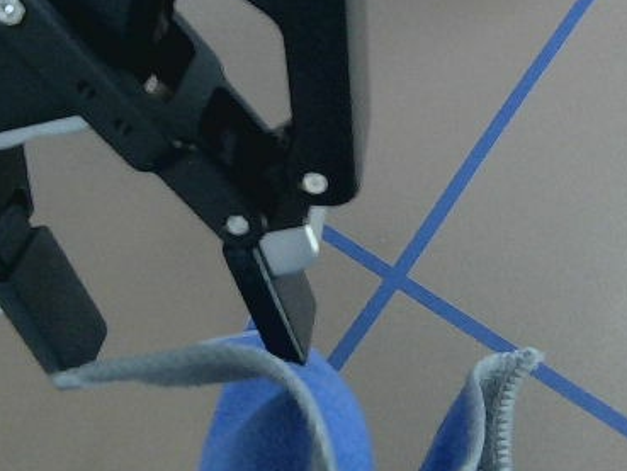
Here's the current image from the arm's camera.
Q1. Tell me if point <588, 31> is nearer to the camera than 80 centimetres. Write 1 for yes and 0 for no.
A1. 1

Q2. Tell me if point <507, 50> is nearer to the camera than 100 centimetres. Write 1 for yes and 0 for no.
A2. 1

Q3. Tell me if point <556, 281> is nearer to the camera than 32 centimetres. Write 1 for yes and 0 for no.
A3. 0

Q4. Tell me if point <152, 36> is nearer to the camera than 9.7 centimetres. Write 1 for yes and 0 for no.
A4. 0

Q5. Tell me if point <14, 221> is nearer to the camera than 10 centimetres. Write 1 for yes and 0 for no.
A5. 0

